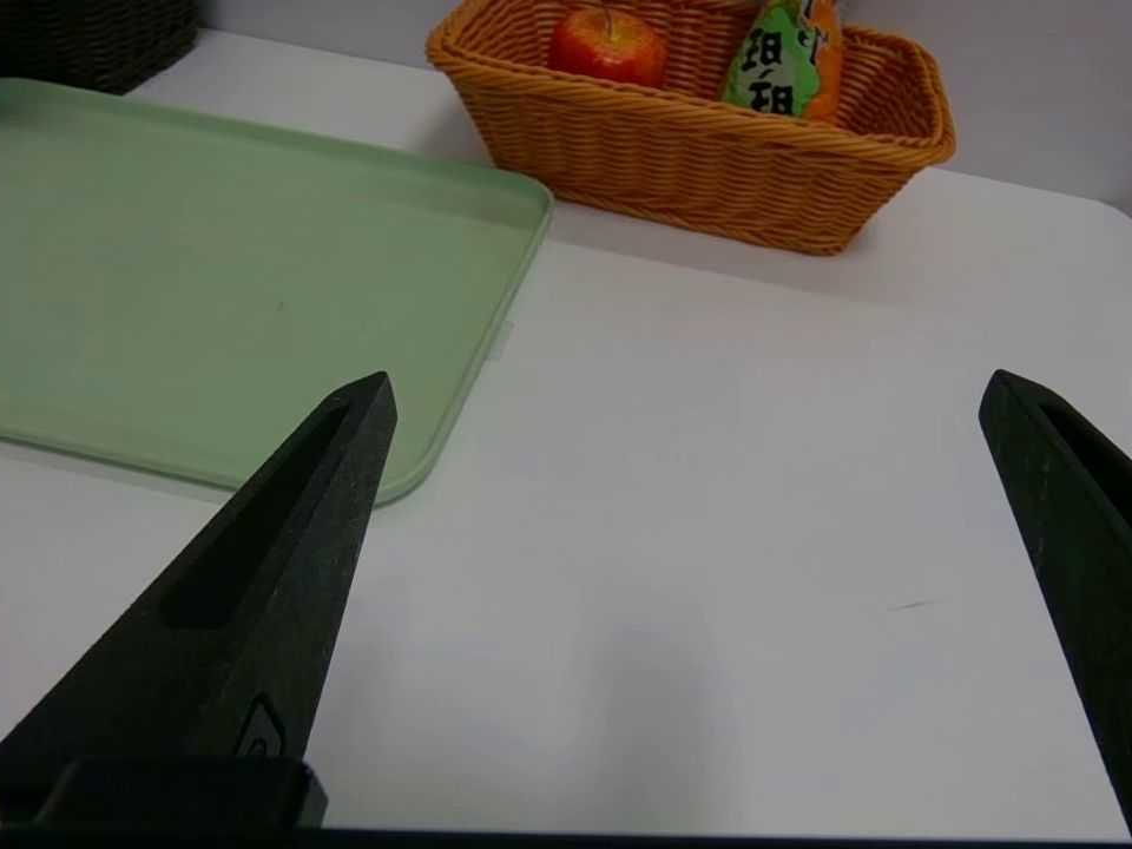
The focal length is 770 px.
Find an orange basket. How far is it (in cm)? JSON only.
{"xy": [657, 155], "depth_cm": 43.0}
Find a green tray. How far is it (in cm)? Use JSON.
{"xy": [149, 269], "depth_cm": 37.6}
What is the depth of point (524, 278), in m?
0.412
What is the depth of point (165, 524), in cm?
27.7
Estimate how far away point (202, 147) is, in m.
0.465
